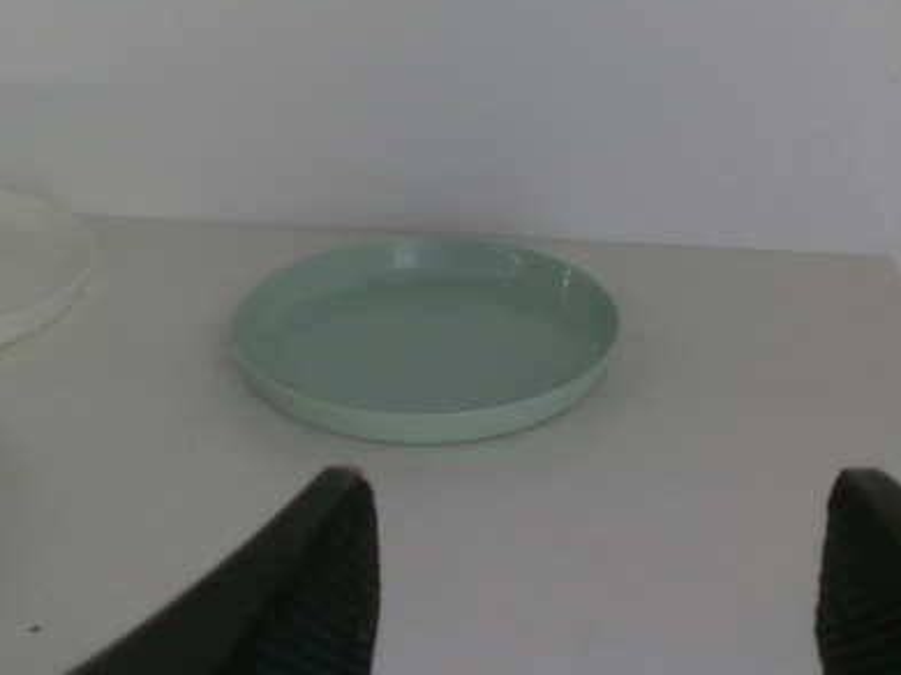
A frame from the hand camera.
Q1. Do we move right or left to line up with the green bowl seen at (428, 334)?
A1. left

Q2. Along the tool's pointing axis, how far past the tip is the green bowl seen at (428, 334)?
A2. 390 mm

